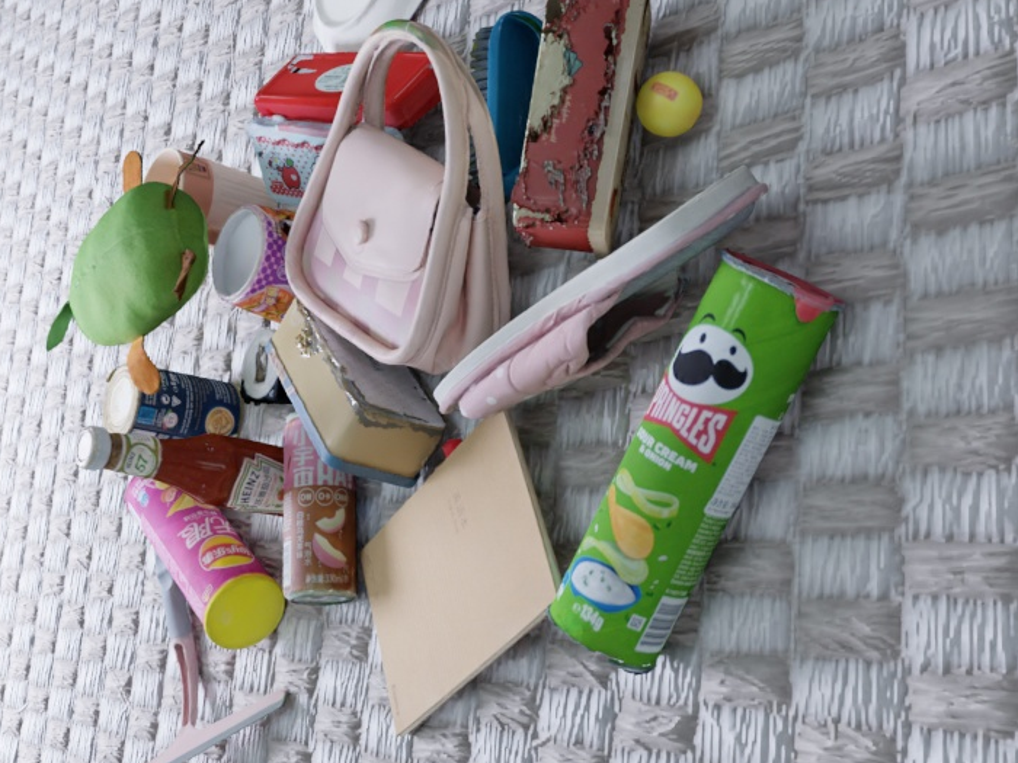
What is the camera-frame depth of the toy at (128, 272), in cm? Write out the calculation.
Opposite edges: (189, 153), (107, 345)
Actual size across the view ≈ 18.1 cm
Size in the image = √((189 − 107)² + (345 − 153)²) = 209 px
Focal length ≈ 1330 px
Distance = focal length × actual size ÷ size in the image = 1330 × 18.1 ÷ 209 = 115.2 cm
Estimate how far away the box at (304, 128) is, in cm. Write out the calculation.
Opposite edges: (260, 174), (428, 58)
Actual size across the view ≈ 17.2 cm
Size in the image = √((428 − 260)² + (174 − 58)²) = 204 px
Distance = focal length × actual size ÷ size in the image = 1330 × 17.2 ÷ 204 = 112.1 cm
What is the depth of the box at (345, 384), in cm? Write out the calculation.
Opposite edges: (269, 340), (440, 445)
Actual size across the view ≈ 15.1 cm
Size in the image = √((440 − 269)² + (445 − 340)²) = 201 px
Distance = focal length × actual size ÷ size in the image = 1330 × 15.1 ÷ 201 = 99.9 cm
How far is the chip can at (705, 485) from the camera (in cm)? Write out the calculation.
Opposite edges: (788, 273), (592, 649)
Actual size across the view ≈ 23.8 cm
Size in the image = √((788 − 592)² + (649 − 273)²) = 424 px
Distance = focal length × actual size ÷ size in the image = 1330 × 23.8 ÷ 424 = 74.7 cm
